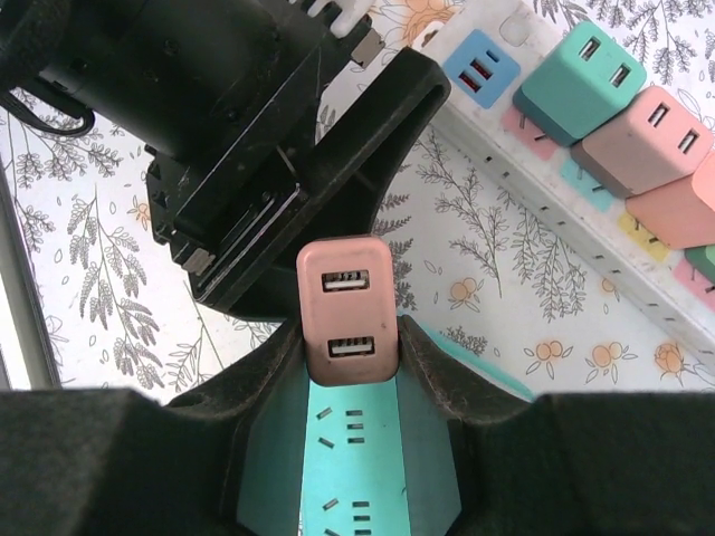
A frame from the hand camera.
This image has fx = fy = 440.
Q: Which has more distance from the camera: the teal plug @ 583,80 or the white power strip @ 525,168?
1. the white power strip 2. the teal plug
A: 1
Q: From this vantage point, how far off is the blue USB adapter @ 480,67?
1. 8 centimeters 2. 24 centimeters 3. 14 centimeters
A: 2
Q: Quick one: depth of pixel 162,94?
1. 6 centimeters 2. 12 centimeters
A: 2
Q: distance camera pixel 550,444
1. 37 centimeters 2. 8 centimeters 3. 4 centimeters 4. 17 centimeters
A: 3
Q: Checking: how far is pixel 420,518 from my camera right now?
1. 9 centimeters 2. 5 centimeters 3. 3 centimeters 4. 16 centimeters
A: 1
